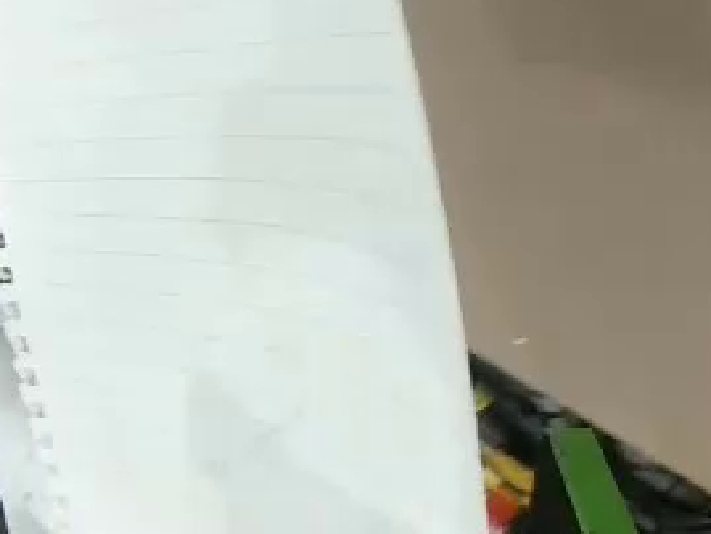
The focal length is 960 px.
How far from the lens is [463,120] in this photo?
394 mm

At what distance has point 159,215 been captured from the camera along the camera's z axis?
0.575 feet

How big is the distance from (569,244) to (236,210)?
0.869 feet

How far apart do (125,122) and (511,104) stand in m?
0.22

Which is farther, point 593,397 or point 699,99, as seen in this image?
point 593,397

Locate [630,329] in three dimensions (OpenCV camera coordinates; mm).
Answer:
(123, 28, 420)

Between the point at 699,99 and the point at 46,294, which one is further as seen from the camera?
the point at 699,99

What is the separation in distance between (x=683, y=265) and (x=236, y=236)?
24.3 centimetres

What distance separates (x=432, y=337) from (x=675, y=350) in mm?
289

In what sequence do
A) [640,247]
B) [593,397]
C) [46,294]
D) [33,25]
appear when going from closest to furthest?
[33,25]
[46,294]
[640,247]
[593,397]

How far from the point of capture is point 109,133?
0.18 m

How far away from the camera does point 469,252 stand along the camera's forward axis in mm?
473

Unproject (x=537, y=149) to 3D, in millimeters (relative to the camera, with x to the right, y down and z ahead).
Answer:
(72, -46, 371)

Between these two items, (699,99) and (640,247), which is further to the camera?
(640,247)

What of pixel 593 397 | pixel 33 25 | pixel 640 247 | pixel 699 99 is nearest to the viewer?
pixel 33 25

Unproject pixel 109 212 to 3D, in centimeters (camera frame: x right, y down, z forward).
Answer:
(-4.8, -1.0, 18.3)

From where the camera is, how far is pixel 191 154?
6.54 inches

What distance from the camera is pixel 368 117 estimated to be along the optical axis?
141 mm

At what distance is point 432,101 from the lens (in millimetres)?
398

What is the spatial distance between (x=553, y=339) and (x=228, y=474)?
31.9 centimetres

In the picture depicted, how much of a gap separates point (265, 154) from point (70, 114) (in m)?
0.05

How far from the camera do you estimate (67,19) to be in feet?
0.57

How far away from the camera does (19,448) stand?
0.71 meters
